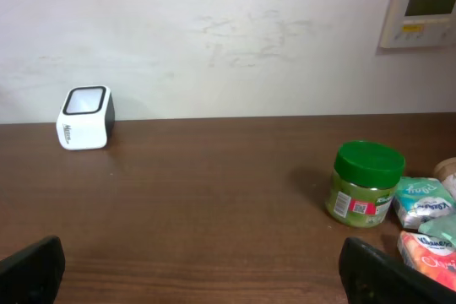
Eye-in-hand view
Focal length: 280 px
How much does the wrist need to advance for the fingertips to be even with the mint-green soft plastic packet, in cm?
14.3 centimetres
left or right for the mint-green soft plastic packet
right
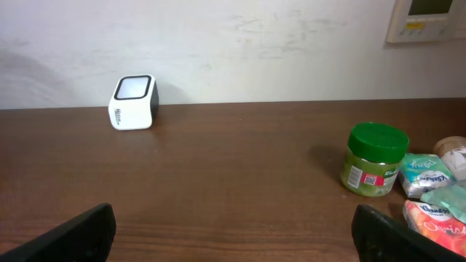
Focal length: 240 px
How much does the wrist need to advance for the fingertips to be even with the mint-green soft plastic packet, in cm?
14.3 centimetres
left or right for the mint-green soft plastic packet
right
